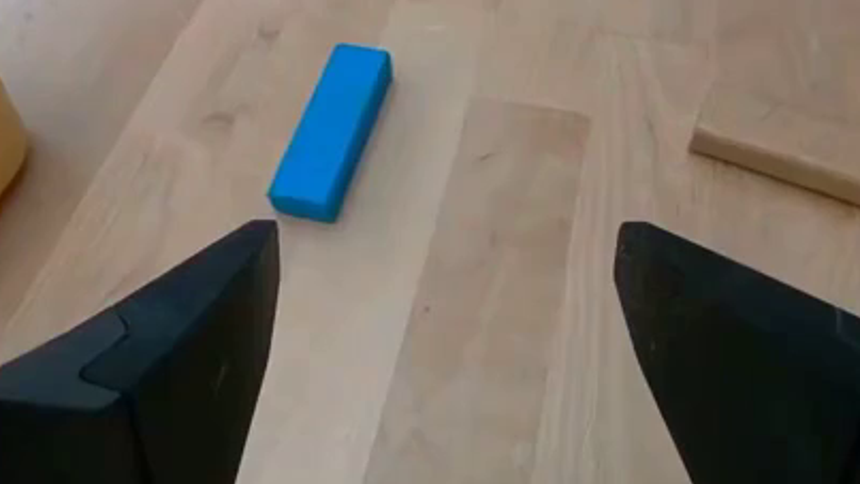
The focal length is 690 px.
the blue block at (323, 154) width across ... 26 millimetres
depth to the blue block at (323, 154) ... 259 millimetres
